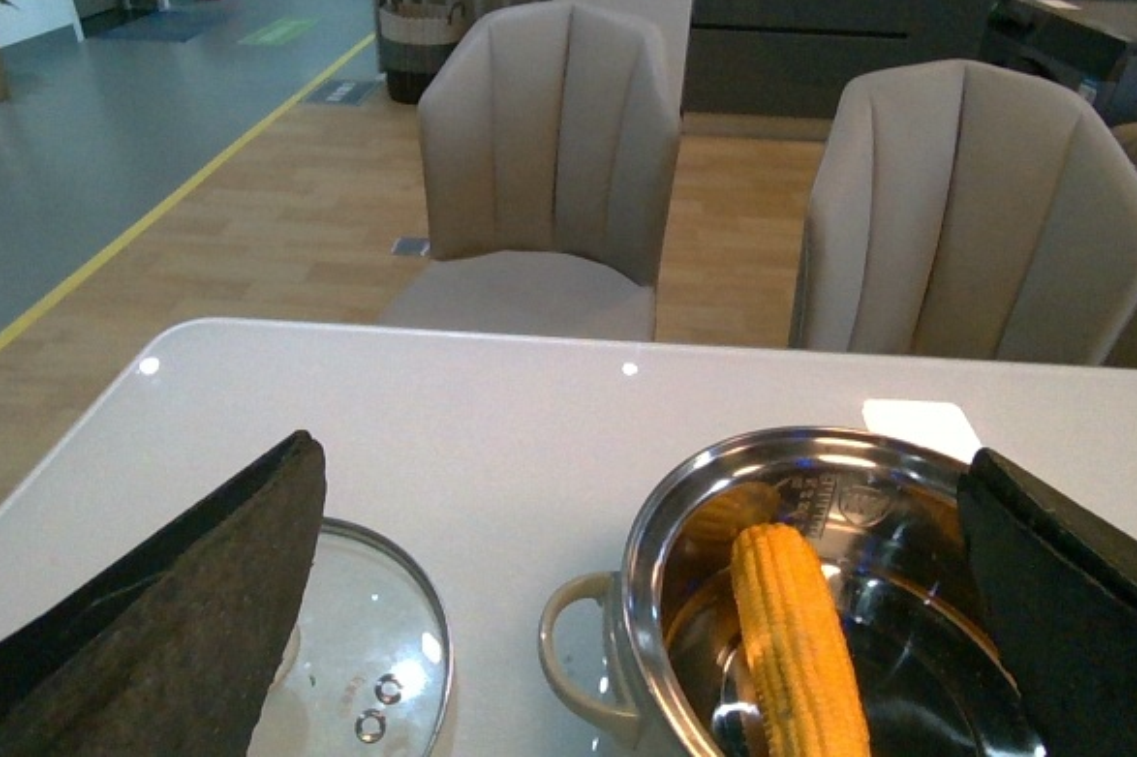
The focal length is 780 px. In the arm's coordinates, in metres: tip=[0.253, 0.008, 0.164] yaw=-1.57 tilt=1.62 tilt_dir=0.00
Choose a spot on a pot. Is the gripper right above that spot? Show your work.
Pot: pixel (868, 496)
Spot straight below the gripper: below the image
Error right in the image: about 0.168 m
Error up in the image: about 0.253 m
Image right, in the arm's axes = (cos(yaw), sin(yaw)) = (cos(-1.57), sin(-1.57)) = (0.001, -1.000)
Image up, in the arm's axes = (-sin(yaw), cos(yaw)) = (1.000, 0.001)
Move = error right * image right + error up * image up = 0.168 * (0.001, -1.000) + 0.253 * (1.000, 0.001) = (0.253, -0.168) m
Target = tip + move = (0.253, 0.008) + (0.253, -0.168) = (0.506, -0.160) m
Length of the move = sqrt(0.253^2 + (-0.168)^2) = 0.304 m
Lined up (within 0.02 m)? 0.304 >= 0.02, so no
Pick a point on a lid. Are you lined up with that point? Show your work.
Lid: pixel (365, 688)
Spot straight below the gripper: below the image
Error right in the image: about -0.114 m
Error up in the image: about 0.213 m
Image right, in the arm's axes = (cos(yaw), sin(yaw)) = (cos(-1.57), sin(-1.57)) = (0.001, -1.000)
Image up, in the arm's axes = (-sin(yaw), cos(yaw)) = (1.000, 0.001)
Move = error right * image right + error up * image up = -0.114 * (0.001, -1.000) + 0.213 * (1.000, 0.001) = (0.213, 0.114) m
Target = tip + move = (0.253, 0.008) + (0.213, 0.114) = (0.466, 0.122) m
Length of the move = sqrt(0.213^2 + 0.114^2) = 0.242 m
Lined up (within 0.02 m)? 0.242 >= 0.02, so no
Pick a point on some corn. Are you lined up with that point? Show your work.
Corn: pixel (795, 649)
Spot straight below the gripper: below the image
Error right in the image: about 0.105 m
Error up in the image: about 0.163 m
Image right, in the arm's axes = (cos(yaw), sin(yaw)) = (cos(-1.57), sin(-1.57)) = (0.001, -1.000)
Image up, in the arm's axes = (-sin(yaw), cos(yaw)) = (1.000, 0.001)
Move = error right * image right + error up * image up = 0.105 * (0.001, -1.000) + 0.163 * (1.000, 0.001) = (0.163, -0.105) m
Target = tip + move = (0.253, 0.008) + (0.163, -0.105) = (0.416, -0.097) m
Length of the move = sqrt(0.163^2 + (-0.105)^2) = 0.194 m
Lined up (within 0.02 m)? 0.194 >= 0.02, so no
